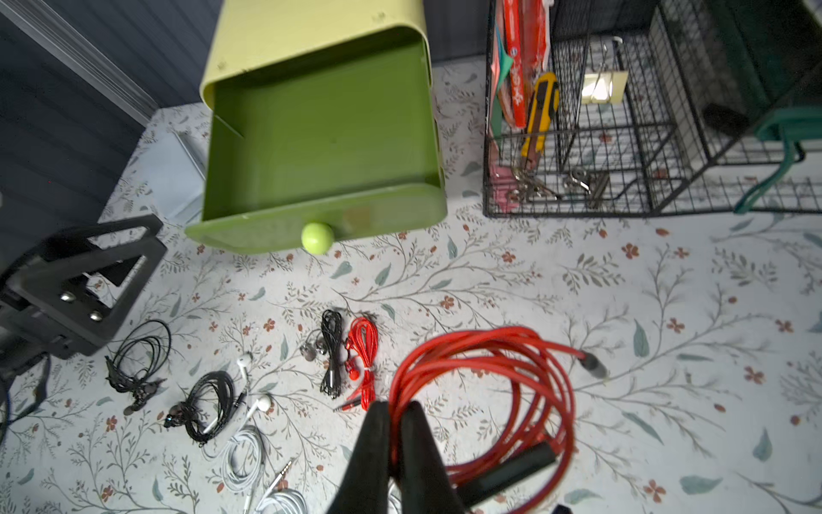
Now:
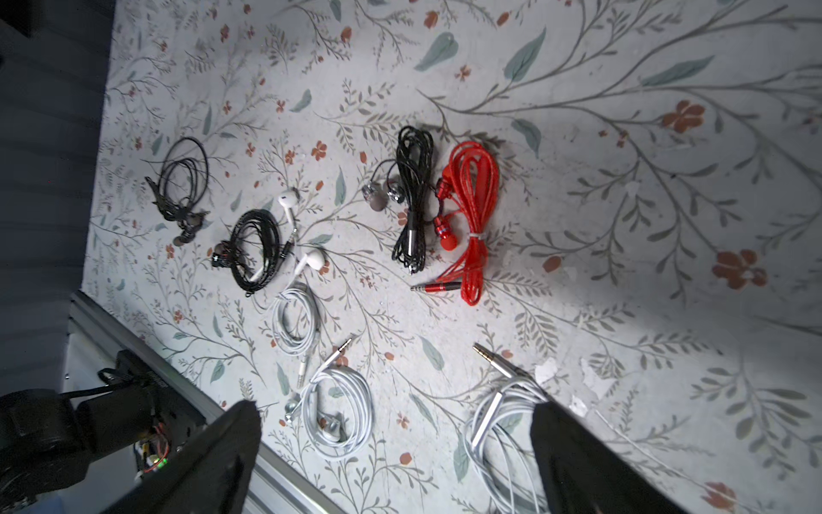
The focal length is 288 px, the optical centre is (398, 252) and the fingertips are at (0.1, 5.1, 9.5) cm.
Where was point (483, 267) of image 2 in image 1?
[374, 387]
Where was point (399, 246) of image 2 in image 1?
[324, 383]
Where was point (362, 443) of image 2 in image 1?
out of view
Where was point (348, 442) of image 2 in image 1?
out of view
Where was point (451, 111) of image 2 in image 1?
[351, 300]
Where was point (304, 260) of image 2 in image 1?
[255, 405]
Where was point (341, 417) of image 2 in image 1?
out of view
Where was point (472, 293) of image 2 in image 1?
[368, 404]
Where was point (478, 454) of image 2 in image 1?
out of view
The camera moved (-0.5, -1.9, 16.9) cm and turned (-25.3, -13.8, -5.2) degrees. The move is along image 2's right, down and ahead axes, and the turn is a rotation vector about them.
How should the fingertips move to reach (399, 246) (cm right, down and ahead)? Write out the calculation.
Match in image 1: (324, 383)
Lens distortion: small
Without the rotation = (324, 383) rotated by (25.3, 13.8, 5.2) degrees = (394, 242)
Disparity in x = 394 − 399 = -5 px, too small to triangulate
Depth by eye ≈ 21.0 cm
Right of the camera = (x − centre x) × depth ÷ focal length = (399 − 398) × 21.0 ÷ 288 = 0.1 cm
Down from the camera = (y − centre y) × depth ÷ focal length = (246 − 252) × 21.0 ÷ 288 = -0.4 cm
From the fingertips = (right, down, depth) − fingertips = (0.1, -0.4, 21.0) − (0.1, 5.1, 9.5) = (0.0, -5.5, 11.5) cm
Is that point where the fingertips would close? no
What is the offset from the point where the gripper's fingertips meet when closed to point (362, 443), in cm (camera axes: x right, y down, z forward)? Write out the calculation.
Match in image 1: out of view, so can't triangulate
Depth by eye ≈ 22.9 cm
Right of the camera ≈ -2.8 cm
Down from the camera ≈ 14.2 cm
From the fingertips = (right, down, depth) − fingertips = (-2.8, 14.2, 22.9) − (0.1, 5.1, 9.5) = (-2.9, 9.1, 13.4) cm
Is that point where the fingertips would close? no
